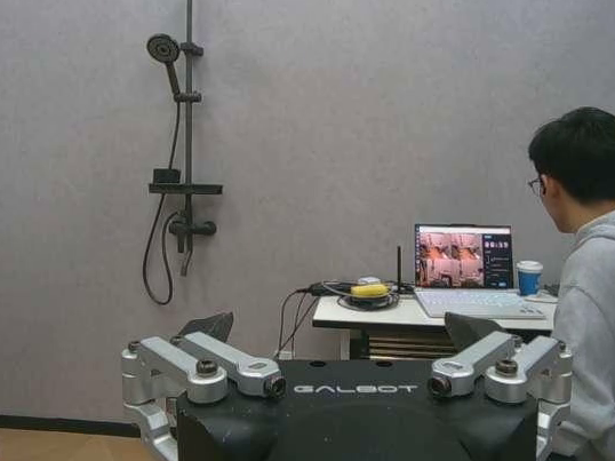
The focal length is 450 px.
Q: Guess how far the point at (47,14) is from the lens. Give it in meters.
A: 1.877
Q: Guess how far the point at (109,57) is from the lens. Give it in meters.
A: 1.858
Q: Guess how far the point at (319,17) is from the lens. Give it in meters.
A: 1.733
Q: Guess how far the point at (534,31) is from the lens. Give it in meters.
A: 1.633
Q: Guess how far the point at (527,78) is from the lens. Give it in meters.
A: 1.653
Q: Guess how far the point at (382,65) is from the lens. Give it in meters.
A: 1.720
